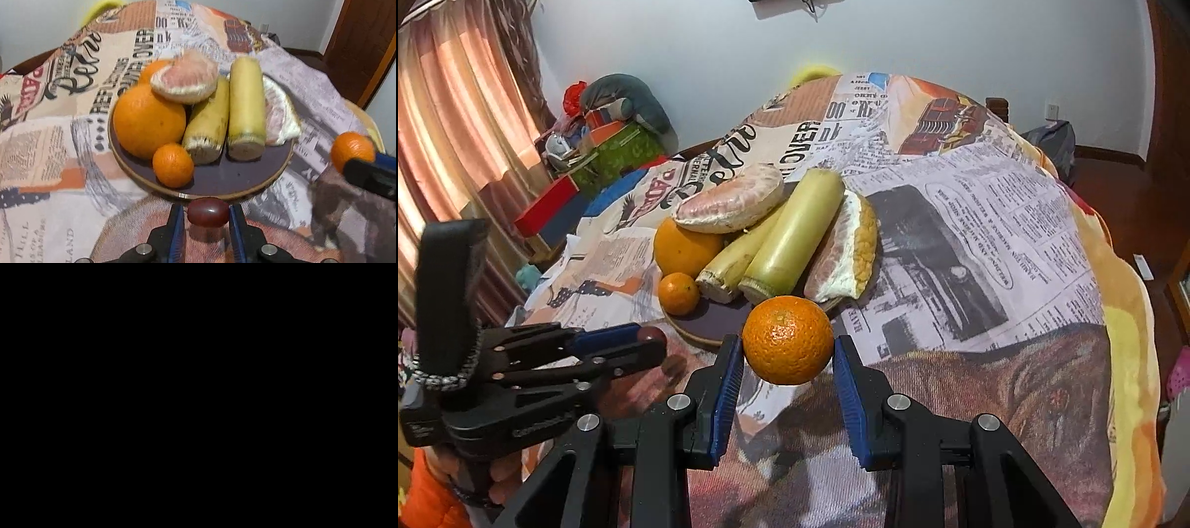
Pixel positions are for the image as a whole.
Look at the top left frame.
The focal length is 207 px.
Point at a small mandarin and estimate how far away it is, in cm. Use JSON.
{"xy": [172, 164], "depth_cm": 14.4}
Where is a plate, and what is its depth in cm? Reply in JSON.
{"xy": [217, 182], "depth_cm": 17.4}
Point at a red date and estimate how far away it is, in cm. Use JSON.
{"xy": [207, 216], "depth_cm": 11.7}
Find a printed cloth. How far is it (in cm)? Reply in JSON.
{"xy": [39, 160], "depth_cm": 15.9}
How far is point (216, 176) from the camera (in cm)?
18.0
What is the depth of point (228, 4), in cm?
124.5
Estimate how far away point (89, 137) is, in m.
0.187
